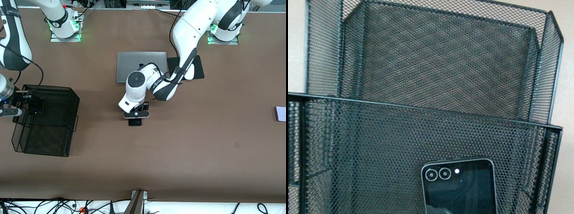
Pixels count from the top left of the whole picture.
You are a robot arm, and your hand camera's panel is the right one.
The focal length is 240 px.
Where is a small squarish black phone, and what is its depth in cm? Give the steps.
Position in the image: (460, 200)
Endpoints: (424, 203), (494, 195)
Apparent size = √((494 - 424)² + (203 - 195)²) = 70 px
Real size ≈ 7.0 cm
Distance = focal length · real size / apparent size = 240 · 7.0 / 70 = 24.0 cm
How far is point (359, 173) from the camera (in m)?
0.352
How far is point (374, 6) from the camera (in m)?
0.326
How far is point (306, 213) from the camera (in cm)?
24.4
